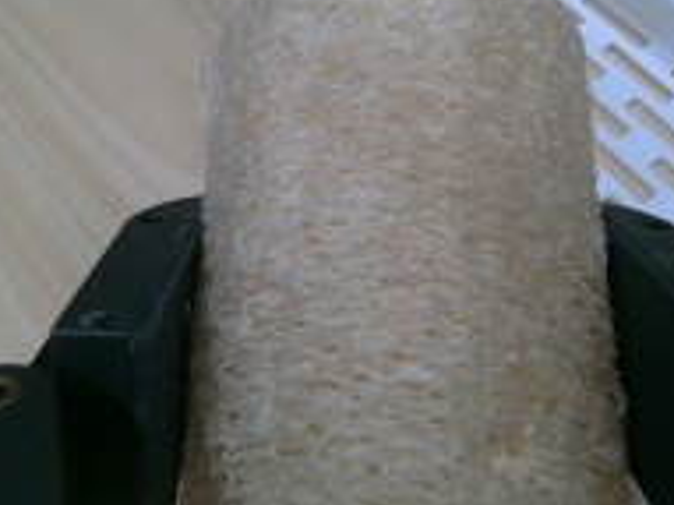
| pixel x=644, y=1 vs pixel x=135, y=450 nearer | pixel x=135, y=450 |
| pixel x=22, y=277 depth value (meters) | 0.167 |
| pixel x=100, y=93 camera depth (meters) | 0.189 |
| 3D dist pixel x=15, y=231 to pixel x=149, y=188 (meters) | 0.031 |
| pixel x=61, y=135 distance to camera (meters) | 0.183 |
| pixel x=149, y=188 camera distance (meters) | 0.178 |
